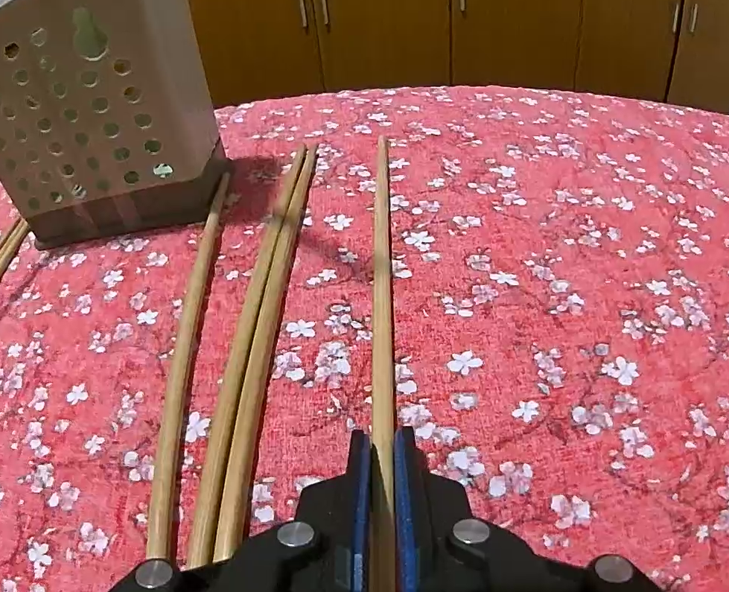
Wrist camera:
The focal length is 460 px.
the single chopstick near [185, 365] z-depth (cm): 15.7
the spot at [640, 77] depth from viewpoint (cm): 123.9
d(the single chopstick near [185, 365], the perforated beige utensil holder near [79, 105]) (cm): 13.6
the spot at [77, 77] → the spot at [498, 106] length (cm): 26.3
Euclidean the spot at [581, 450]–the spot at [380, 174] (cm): 16.9
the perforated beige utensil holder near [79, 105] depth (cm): 17.2
